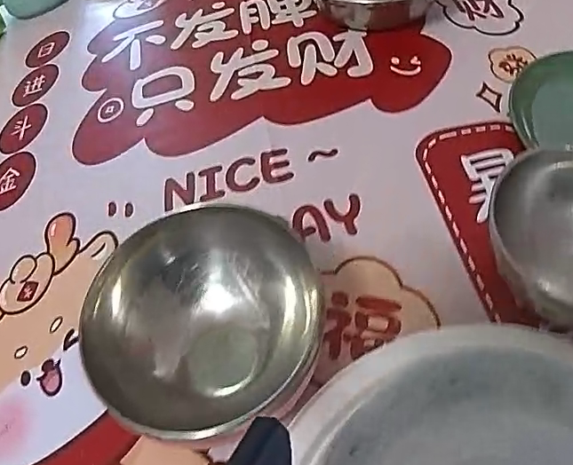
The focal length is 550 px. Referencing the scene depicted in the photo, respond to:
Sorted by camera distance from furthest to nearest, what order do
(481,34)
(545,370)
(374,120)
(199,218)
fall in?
(481,34) → (374,120) → (199,218) → (545,370)

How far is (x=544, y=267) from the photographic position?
25.8 centimetres

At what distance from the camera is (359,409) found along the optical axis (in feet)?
0.82

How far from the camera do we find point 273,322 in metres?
0.27

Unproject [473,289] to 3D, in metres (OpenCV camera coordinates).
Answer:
(0.107, 0.033, 0.302)

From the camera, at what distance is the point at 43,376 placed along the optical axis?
31.8 cm

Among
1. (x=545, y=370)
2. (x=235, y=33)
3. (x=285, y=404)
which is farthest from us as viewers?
(x=235, y=33)

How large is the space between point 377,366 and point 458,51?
298 millimetres

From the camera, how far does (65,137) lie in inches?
17.73

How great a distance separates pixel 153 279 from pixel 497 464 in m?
0.20

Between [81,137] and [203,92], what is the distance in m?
0.11

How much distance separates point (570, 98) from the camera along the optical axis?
0.37 m

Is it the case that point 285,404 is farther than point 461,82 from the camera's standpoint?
No

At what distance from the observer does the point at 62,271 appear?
363 mm

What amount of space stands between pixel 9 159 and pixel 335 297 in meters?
0.34

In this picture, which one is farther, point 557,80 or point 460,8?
point 460,8

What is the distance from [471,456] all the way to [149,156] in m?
0.31

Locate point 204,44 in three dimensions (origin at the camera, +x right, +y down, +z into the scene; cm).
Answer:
(-8.4, -17.5, 49.3)

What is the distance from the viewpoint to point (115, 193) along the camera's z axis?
0.40 metres

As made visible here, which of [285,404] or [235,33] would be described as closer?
[285,404]

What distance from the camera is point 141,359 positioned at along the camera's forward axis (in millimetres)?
256

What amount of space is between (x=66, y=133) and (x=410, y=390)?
0.37 meters

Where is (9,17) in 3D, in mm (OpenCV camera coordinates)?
(-399, -296, 646)
